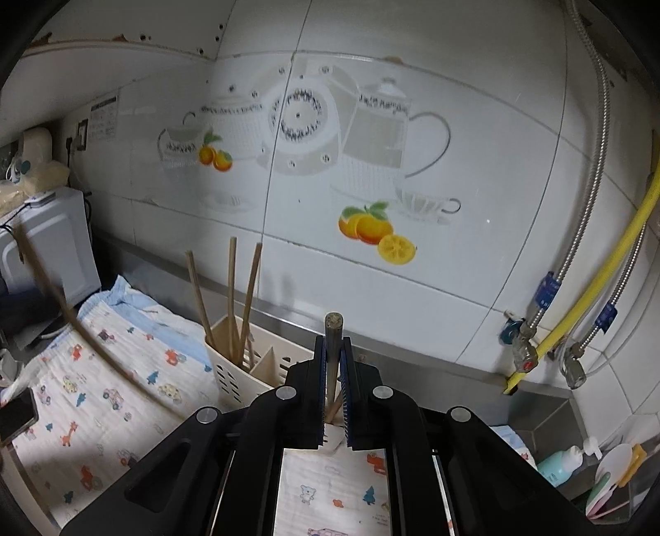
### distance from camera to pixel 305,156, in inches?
~10.8 in

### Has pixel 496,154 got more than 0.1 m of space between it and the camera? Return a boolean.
true

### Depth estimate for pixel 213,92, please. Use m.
~0.252 m

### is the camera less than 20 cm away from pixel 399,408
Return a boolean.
true

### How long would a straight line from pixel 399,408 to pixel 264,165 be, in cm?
~30.7 cm

